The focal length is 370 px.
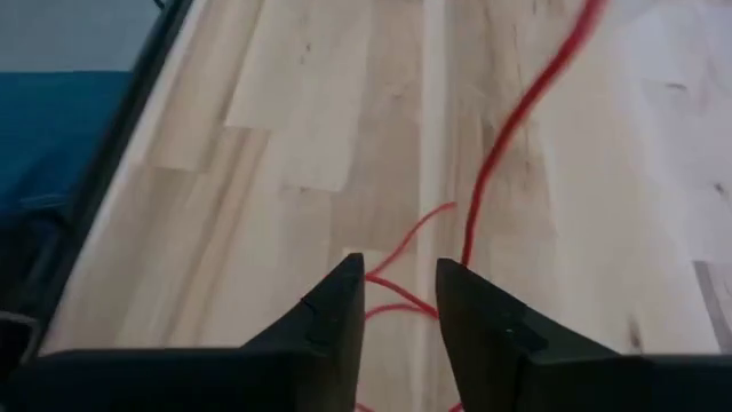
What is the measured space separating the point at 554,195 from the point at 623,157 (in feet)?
0.229

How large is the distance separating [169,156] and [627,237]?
0.964 ft

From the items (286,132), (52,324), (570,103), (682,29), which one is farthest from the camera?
(682,29)

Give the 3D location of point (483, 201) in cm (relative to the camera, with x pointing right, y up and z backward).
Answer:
(7.4, 0.4, -23.6)

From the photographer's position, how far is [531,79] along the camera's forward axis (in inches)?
11.31

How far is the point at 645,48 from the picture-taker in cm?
31.8

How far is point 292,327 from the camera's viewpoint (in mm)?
63

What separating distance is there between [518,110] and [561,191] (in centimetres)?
6.9

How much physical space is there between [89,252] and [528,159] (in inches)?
10.75

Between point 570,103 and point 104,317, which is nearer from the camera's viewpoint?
point 104,317

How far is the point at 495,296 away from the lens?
7.8 centimetres

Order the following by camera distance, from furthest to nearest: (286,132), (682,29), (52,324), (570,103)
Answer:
(682,29)
(570,103)
(286,132)
(52,324)

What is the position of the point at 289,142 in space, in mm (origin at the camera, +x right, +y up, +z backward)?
(-51, 42, -240)

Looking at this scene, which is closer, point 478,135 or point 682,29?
point 478,135

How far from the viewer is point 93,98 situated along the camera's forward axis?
341 millimetres

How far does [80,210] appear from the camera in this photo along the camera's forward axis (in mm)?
207

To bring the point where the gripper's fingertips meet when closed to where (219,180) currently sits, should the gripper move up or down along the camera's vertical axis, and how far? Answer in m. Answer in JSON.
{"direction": "up", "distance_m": 0.035}

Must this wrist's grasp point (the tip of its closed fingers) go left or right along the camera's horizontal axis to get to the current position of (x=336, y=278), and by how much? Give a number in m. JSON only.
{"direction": "left", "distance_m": 0.018}

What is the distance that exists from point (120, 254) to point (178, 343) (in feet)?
0.198

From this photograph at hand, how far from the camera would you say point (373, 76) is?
273mm

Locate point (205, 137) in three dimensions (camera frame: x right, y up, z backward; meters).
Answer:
(-0.104, 0.045, -0.236)

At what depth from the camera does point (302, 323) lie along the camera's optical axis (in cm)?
6.5

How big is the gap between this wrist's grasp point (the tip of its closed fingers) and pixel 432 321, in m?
0.104

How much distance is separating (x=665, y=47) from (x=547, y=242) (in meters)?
0.238

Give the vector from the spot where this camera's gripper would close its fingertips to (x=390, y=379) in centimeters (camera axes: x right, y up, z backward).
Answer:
(0.1, -6.8, -7.7)

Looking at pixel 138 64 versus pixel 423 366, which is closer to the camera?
pixel 423 366

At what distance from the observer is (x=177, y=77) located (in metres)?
0.254
